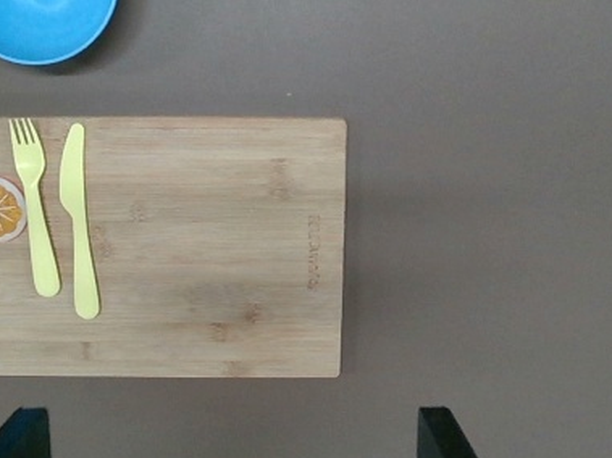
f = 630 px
How far does the hand have to reach forward to get level with the cutting board at 191,250, in mm? Roughly is fine. Spell it out. three hundred eighty-five millimetres
Relative to the gripper, how far over to the left or right is the cutting board at 191,250, in mm? Roughly is fine. Spell it out. sixty-four millimetres to the left
